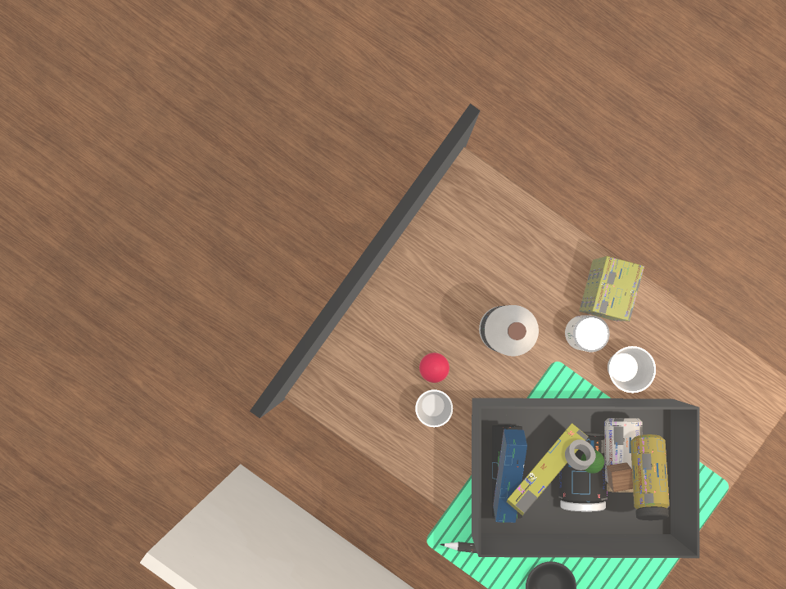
Estimate the distance from the camera to the ball at [434, 367]. Answer in a sentence.
=> I'd estimate 2.40 m.
So how far away from us is the jar at [649, 477] in this picture? Answer in a sentence.
=> It's about 2.24 m away.
Give me the range from the camera to pixel [428, 510]. Answer in a sentence.
=> I'd estimate 3.25 m.
Determine the distance from the box at [509, 474] to the can at [587, 333]. Answer in a sentence.
=> They're about 0.29 m apart.
